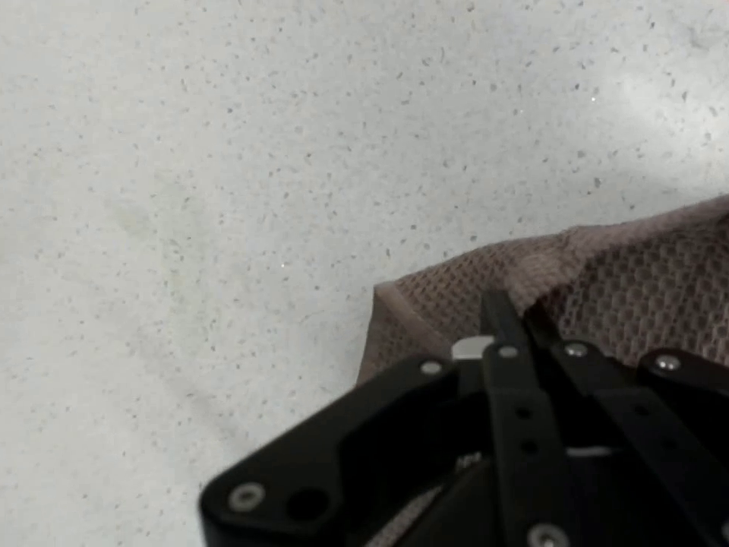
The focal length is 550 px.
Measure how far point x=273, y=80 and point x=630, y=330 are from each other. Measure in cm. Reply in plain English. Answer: As the crow flies, point x=273, y=80 to point x=630, y=330 is 19.4 centimetres.
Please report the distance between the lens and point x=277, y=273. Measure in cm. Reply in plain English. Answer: The distance between the camera and point x=277, y=273 comes out to 26.6 centimetres.
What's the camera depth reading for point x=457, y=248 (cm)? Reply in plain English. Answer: The estimated depth of point x=457, y=248 from the camera is 22.5 centimetres.
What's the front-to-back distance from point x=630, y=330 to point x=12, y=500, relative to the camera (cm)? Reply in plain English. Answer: Along the optical axis, point x=12, y=500 lies beyond point x=630, y=330 by 19.7 centimetres.
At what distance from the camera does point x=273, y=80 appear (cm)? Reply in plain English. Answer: The camera sees point x=273, y=80 at a depth of 26.5 centimetres.
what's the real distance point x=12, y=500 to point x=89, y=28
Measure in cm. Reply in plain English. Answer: Point x=89, y=28 lies at a distance from point x=12, y=500 of about 28.2 centimetres.
